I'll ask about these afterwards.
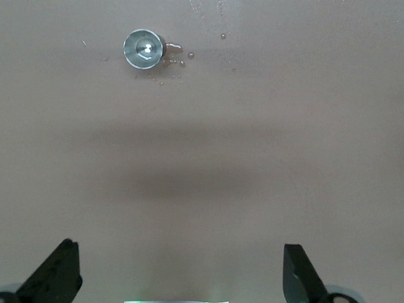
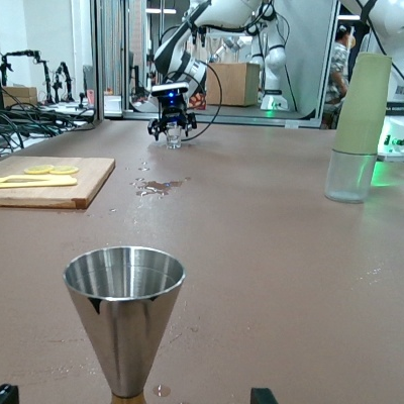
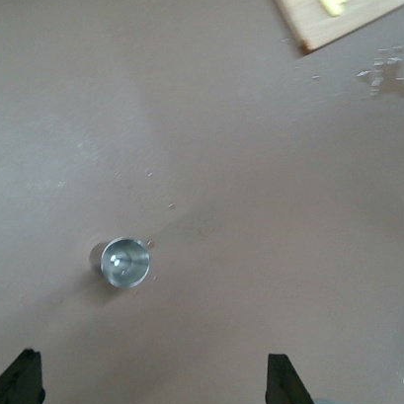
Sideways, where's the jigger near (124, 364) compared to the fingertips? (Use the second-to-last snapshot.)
0.4 cm left
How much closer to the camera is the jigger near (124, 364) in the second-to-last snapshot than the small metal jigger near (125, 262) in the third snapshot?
22.1 cm
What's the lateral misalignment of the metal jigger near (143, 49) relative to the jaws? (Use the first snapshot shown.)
6.6 cm left
